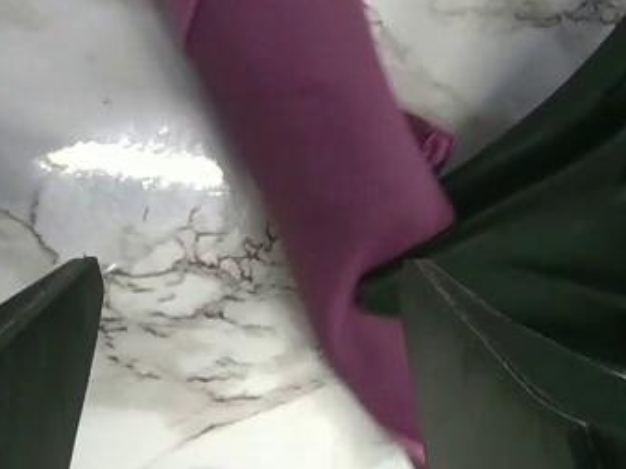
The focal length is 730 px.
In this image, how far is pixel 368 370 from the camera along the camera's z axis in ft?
0.76

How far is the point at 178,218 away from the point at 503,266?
0.286 ft

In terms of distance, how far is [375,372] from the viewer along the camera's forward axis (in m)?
0.23

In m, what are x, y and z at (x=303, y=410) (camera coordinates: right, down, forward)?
(-0.003, 0.059, 0.250)

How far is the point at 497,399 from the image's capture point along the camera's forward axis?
3.43 inches

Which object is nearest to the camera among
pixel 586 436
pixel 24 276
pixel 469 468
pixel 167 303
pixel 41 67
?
pixel 586 436

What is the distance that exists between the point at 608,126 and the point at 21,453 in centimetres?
15.9

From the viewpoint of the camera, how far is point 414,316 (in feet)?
0.45

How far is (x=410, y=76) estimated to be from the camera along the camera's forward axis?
0.686ft

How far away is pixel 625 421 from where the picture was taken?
7.0cm

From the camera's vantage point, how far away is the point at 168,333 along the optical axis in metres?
0.20

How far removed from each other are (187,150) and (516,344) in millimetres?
106

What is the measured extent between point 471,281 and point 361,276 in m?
0.03

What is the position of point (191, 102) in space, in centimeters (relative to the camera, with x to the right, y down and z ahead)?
(-3.0, -3.2, 17.4)

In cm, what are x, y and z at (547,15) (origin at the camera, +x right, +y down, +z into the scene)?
(7.5, -7.0, 22.9)

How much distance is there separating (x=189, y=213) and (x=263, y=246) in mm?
28

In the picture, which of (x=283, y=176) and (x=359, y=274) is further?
(x=359, y=274)

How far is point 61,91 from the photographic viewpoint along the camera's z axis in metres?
0.15

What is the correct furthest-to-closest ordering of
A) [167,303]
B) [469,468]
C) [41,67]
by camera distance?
[167,303], [41,67], [469,468]

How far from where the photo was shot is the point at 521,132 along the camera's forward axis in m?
0.20

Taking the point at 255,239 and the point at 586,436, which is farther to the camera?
the point at 255,239

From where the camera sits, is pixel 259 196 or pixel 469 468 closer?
pixel 469 468

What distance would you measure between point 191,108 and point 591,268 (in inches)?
4.43
